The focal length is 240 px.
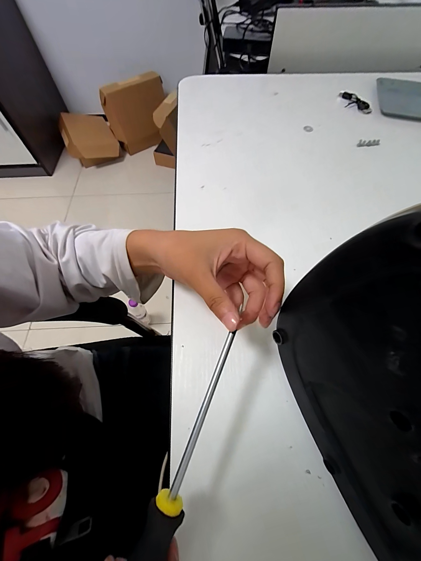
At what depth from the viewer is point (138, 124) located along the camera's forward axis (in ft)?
4.584

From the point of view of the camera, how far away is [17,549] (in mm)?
172

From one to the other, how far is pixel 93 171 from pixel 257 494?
1.717m

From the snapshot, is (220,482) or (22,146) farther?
(22,146)

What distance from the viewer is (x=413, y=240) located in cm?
9.5

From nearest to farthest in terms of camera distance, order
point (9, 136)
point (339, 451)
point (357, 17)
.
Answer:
point (339, 451) → point (357, 17) → point (9, 136)

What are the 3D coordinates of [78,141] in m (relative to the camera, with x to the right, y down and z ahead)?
(-0.729, -0.767, 1.303)

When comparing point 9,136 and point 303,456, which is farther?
point 9,136

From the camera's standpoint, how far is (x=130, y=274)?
0.259 metres

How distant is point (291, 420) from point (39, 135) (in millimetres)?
1758

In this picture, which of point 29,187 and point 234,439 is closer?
point 234,439

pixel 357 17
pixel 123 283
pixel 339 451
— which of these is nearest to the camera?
pixel 339 451

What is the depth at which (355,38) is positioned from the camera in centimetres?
50.1

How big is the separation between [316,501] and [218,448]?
0.080 meters

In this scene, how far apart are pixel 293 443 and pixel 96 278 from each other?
10.25 inches

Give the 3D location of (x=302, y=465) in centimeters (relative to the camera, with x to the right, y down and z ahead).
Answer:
(7.4, 14.9, 19.0)

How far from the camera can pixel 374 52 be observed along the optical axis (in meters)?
0.528

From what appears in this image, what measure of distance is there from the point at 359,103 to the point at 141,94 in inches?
50.52

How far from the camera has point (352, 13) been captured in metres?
0.464

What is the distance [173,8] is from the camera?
1.007 meters

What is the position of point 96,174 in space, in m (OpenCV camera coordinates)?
(-0.716, -0.666, 1.482)

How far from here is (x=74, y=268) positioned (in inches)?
10.85

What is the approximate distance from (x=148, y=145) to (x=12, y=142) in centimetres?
69.9
